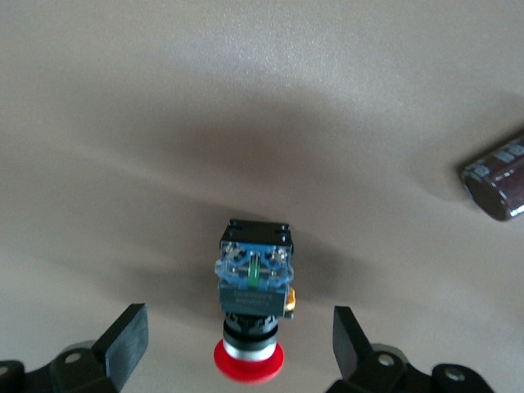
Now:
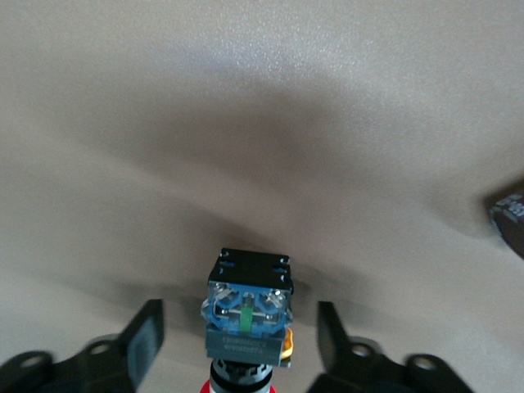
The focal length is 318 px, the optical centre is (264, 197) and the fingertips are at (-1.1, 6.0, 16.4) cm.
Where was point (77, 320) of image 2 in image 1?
[85, 300]
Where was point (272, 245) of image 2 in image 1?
[273, 219]
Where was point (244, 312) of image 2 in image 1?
[252, 269]
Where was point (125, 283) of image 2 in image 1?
[130, 266]
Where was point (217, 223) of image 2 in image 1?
[221, 210]
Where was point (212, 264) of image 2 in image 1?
[218, 238]
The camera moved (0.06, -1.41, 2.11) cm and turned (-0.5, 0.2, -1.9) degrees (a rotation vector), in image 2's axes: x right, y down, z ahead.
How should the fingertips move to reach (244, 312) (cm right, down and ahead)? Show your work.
In image 1: (252, 269)
Lens distortion: small
Corrected for the turn = (252, 269) rotated by (0.5, -0.2, 1.9) degrees = (249, 266)
Shift in y = 266 - 312 = -46 px
Pixels from centre = 266 - 197 = 69 px
Depth = (focal length * move down - pixels from centre * move ahead) / shift = (318 * (-1.41) - 69 * 2.11) / (-46) = (-448.38 - 145.59) / (-46) = -593.97 / (-46) = 12.9 cm
Right of the camera = (x - centre x) * depth / focal length = (244 - 264) * 12.9 / 318 = -0.8 cm
Down from the camera = (y - centre y) * depth / focal length = (312 - 197) * 12.9 / 318 = 4.7 cm
Offset = (right, down, depth) - fingertips = (-0.8, 4.7, 12.9) - (-1.1, 6.0, 16.4) = (0.3, -1.3, -3.5) cm
If I closed now, would that point be between the fingertips? maybe
